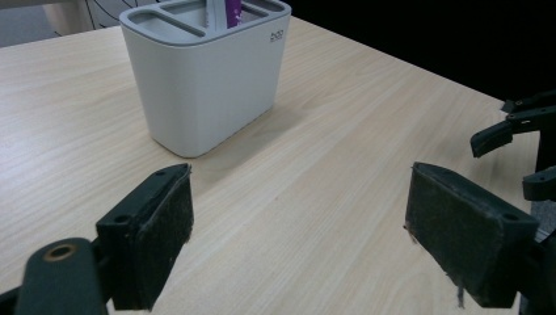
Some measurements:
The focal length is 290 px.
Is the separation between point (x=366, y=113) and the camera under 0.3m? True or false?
False.
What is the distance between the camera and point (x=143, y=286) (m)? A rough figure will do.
About 0.07m.
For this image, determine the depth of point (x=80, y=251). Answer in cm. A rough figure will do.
I'd estimate 6cm.
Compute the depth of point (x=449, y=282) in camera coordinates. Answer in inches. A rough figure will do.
Estimated at 8in.
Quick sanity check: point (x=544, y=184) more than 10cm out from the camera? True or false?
True.
